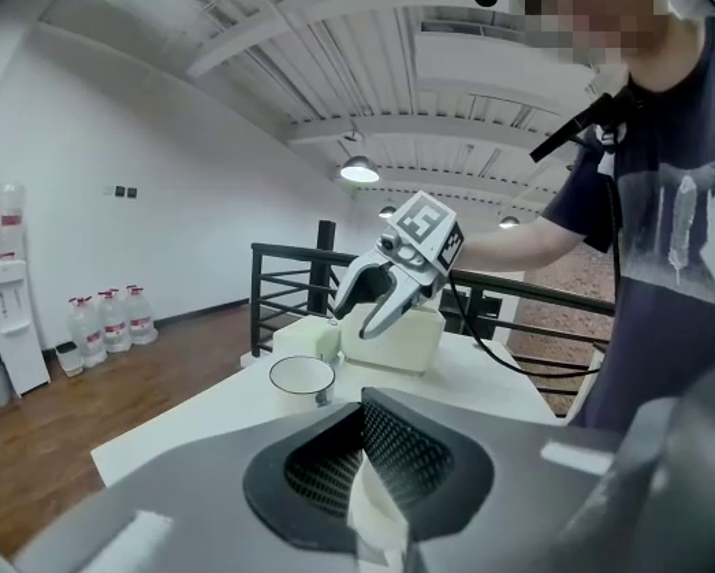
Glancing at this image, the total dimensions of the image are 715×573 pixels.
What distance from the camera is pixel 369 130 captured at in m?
2.320

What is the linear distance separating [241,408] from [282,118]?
3.594 m

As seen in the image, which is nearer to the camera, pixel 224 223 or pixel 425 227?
pixel 425 227

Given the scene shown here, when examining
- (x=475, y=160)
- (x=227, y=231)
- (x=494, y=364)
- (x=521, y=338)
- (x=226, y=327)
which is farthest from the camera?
(x=521, y=338)

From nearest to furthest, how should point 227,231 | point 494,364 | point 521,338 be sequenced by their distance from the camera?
point 494,364, point 227,231, point 521,338

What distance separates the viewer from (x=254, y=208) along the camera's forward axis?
2613mm

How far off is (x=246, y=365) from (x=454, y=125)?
335.0 cm

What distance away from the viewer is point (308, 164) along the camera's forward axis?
3.390m

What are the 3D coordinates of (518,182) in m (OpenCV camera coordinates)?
(3.079, -2.013, 3.156)

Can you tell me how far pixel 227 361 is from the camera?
148.7 cm

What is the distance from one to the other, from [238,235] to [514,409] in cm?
299.7

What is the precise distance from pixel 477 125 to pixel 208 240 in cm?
351.3

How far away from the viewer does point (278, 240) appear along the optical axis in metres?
3.163

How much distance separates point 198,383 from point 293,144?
11.307ft

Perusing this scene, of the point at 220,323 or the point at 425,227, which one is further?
the point at 220,323

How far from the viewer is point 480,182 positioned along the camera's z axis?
346.1cm

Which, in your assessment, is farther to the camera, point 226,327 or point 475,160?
point 475,160

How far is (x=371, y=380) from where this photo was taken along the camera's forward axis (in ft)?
1.242

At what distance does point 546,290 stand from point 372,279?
108.8cm

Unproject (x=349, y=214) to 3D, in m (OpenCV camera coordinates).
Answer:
(-0.213, -1.922, 5.312)

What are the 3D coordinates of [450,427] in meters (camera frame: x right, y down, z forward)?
(0.035, 0.052, 0.064)

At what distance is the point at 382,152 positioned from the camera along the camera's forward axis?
3.303 m

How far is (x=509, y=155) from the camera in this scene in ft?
8.054
